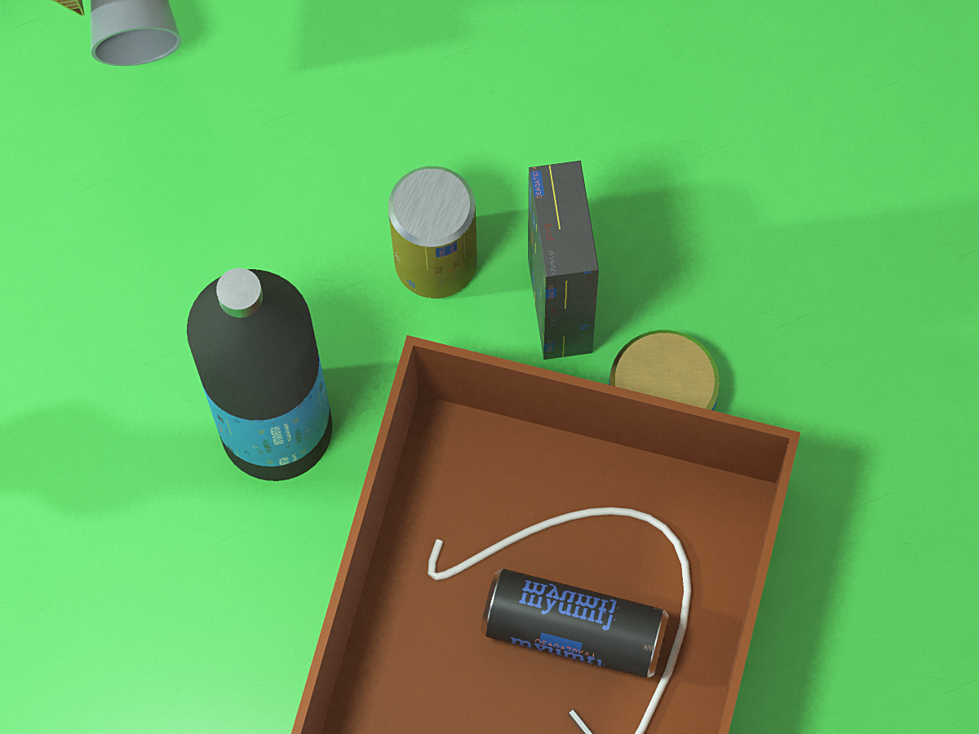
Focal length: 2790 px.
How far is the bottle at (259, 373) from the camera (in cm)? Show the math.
Physical size ≈ 8.6 cm
Edges: (204, 392), (318, 354)
Apparent size = √((318 − 204)² + (392 − 354)²) = 120 px
Distance = focal length × physical size ÷ apparent size = 2790 × 8.6 ÷ 120 = 199.9 cm
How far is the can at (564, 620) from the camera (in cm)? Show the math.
Physical size ≈ 13.4 cm
Edges: (486, 600), (661, 645)
Apparent size = √((661 − 486)² + (645 − 600)²) = 181 px
Distance = focal length × physical size ÷ apparent size = 2790 × 13.4 ÷ 181 = 206.6 cm
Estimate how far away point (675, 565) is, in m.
2.140
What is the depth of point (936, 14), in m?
2.291
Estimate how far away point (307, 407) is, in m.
2.047
